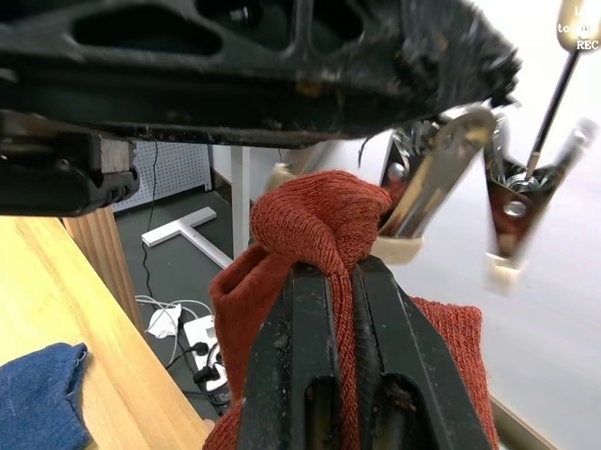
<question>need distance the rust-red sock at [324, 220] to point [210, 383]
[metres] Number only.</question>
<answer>0.946</answer>
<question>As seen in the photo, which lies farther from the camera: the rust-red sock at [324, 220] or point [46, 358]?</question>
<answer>point [46, 358]</answer>
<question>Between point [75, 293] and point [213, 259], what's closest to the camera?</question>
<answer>point [75, 293]</answer>
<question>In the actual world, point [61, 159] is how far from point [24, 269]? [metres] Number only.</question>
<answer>0.347</answer>
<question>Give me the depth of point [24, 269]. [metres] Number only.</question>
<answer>0.346</answer>
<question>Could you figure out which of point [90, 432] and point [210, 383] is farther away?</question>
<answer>point [210, 383]</answer>
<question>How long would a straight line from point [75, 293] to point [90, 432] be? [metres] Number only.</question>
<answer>0.136</answer>
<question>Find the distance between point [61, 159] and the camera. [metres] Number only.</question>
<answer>0.080</answer>
